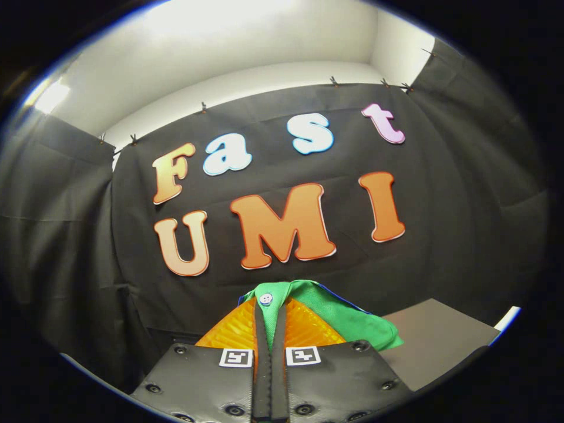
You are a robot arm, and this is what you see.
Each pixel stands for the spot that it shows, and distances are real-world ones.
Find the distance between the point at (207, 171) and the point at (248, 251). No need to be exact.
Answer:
roughly 47 centimetres
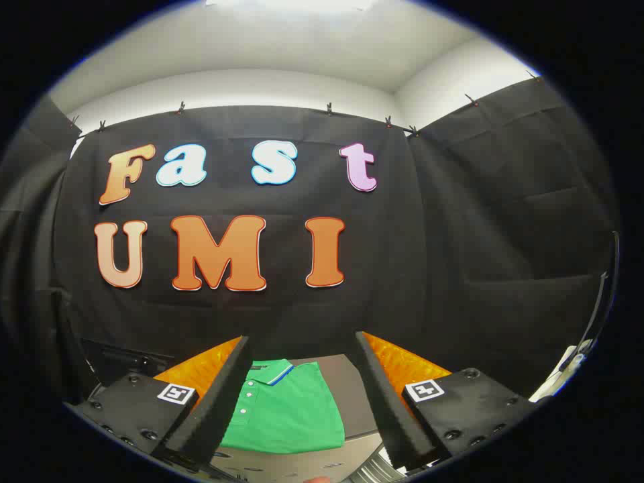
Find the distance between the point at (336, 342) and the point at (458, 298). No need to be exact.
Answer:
roughly 60 centimetres
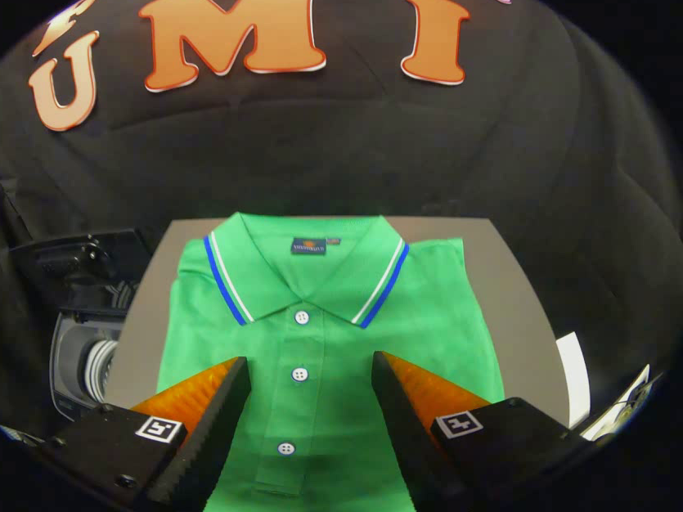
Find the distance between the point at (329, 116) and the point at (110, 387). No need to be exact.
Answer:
roughly 62 centimetres
